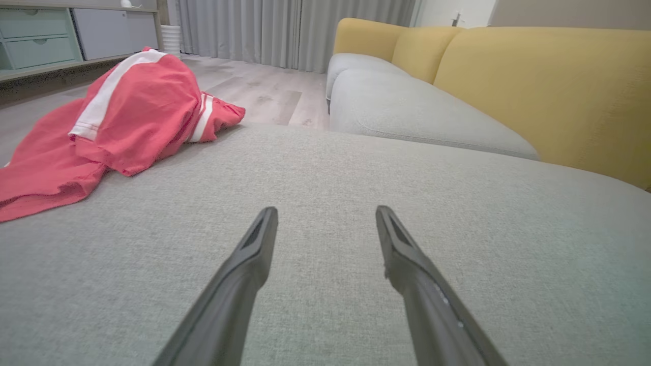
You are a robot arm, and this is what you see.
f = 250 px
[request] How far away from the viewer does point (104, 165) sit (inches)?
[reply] 10.0 in
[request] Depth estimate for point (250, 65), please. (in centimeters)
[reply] 324.1 cm
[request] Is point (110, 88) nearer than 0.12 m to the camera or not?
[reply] No
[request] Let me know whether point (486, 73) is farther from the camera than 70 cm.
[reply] Yes
